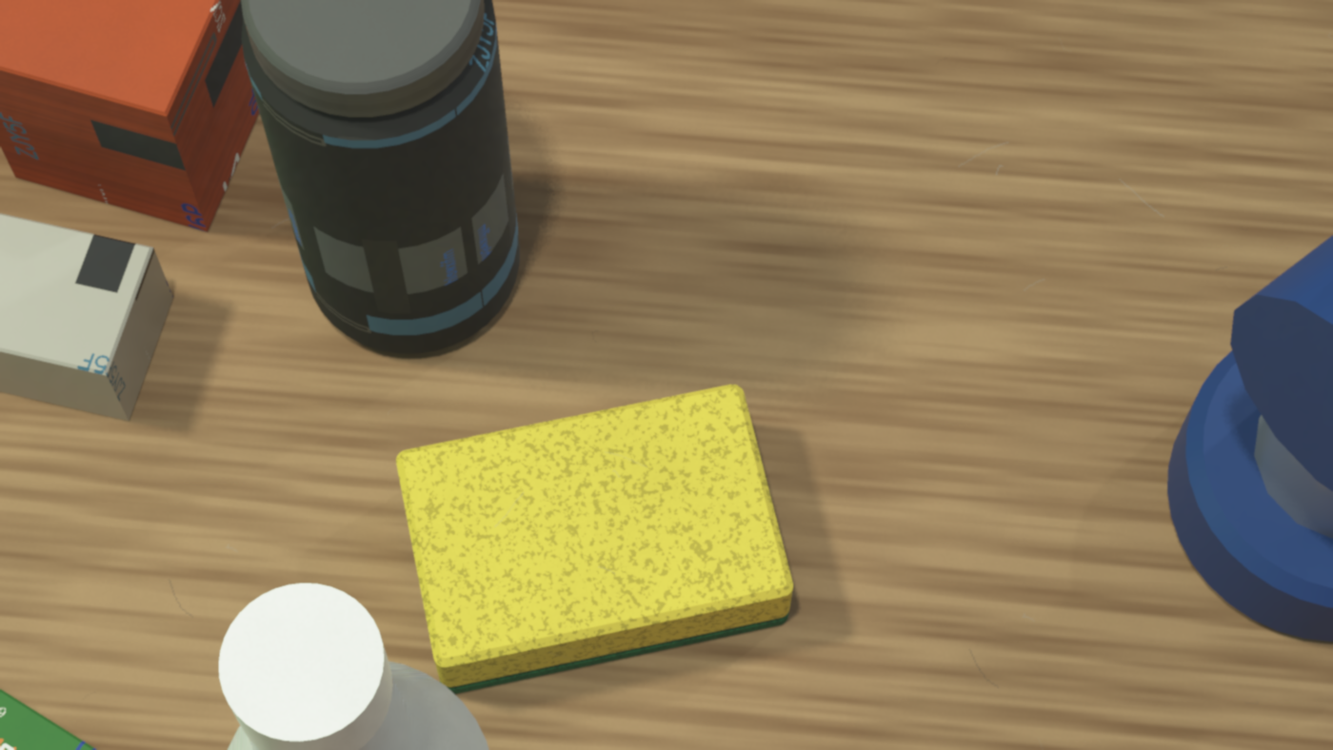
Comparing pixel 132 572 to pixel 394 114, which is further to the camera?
pixel 132 572

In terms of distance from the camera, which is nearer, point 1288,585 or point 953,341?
point 1288,585

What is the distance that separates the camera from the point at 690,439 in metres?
0.691

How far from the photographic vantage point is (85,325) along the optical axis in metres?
0.697

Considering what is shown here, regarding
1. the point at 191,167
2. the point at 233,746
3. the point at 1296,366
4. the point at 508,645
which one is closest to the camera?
the point at 233,746

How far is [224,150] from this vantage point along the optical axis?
74.1 cm

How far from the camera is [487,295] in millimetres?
714

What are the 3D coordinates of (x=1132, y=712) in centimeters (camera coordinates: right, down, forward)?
(12.9, 9.4, 68.8)

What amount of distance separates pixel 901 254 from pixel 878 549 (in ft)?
0.311

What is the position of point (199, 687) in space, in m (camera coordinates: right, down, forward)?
(-0.130, 0.087, 0.690)

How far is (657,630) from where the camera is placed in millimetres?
677

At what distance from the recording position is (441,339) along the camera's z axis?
0.720m

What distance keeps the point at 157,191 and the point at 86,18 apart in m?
0.060

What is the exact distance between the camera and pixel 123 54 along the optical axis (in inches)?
27.19

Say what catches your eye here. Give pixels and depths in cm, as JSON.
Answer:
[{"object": "sponge", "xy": [594, 538], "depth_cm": 67.9}]

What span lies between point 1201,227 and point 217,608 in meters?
0.312

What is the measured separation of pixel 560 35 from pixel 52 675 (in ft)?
0.818

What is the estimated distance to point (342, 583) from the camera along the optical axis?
2.304 ft
